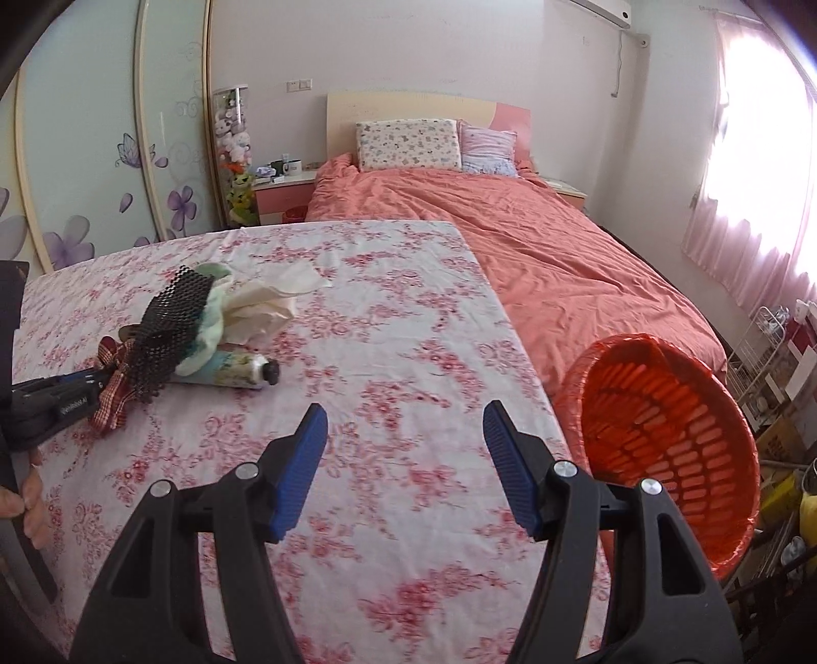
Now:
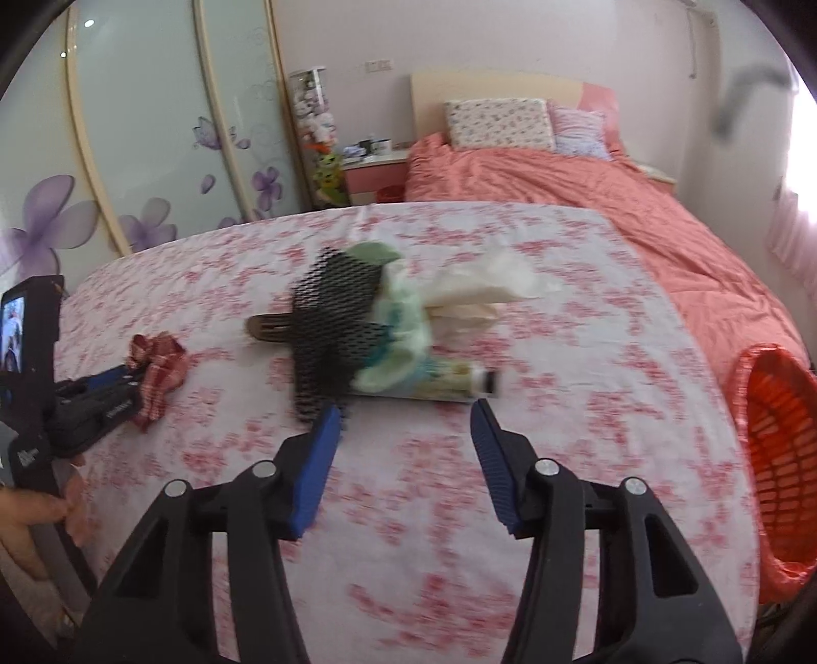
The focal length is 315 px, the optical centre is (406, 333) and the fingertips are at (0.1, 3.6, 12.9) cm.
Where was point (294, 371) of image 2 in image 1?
[139, 365]
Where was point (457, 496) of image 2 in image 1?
[234, 460]
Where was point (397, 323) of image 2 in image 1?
[201, 322]
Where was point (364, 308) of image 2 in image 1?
[196, 315]
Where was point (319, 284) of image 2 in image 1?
[171, 296]
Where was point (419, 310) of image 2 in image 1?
[218, 311]
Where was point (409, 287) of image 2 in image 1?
[219, 294]
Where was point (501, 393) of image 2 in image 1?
[285, 382]
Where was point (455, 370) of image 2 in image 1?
[241, 361]
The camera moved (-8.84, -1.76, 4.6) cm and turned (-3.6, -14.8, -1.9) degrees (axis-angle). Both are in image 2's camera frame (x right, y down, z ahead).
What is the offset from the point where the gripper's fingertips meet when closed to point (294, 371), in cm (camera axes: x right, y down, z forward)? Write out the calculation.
Match in image 1: (139, 365)
Lens distortion: too large to triangulate
Estimated depth ≈ 18.4 cm
Right of the camera ≈ -6.9 cm
Down from the camera ≈ 2.3 cm
Offset = (right, down, depth) − fingertips = (-6.9, 2.3, 18.4) − (0.1, 3.6, 12.9) = (-7.0, -1.3, 5.5) cm
Between the fingers? no
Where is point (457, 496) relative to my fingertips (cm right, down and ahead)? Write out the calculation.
Match in image 1: (234, 460)
Lens distortion: too large to triangulate
Estimated depth ≈ 14.2 cm
Right of the camera ≈ 2.6 cm
Down from the camera ≈ 8.2 cm
Offset = (right, down, depth) − fingertips = (2.6, 8.2, 14.2) − (0.1, 3.6, 12.9) = (2.5, 4.6, 1.3) cm
Between the fingers? no
